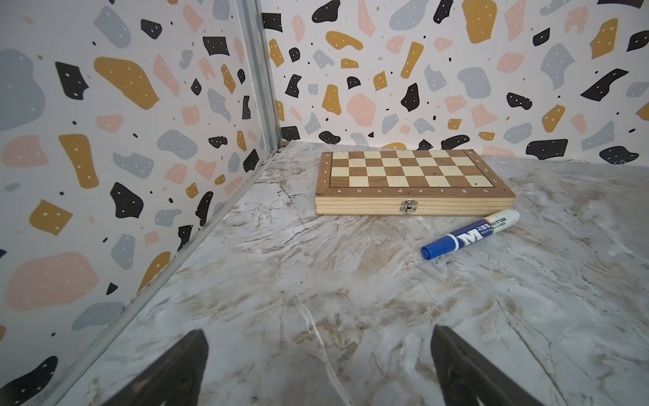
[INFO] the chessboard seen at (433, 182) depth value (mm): 295
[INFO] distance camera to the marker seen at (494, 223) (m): 0.25
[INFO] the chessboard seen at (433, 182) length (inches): 9
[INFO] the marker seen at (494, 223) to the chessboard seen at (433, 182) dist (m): 0.08
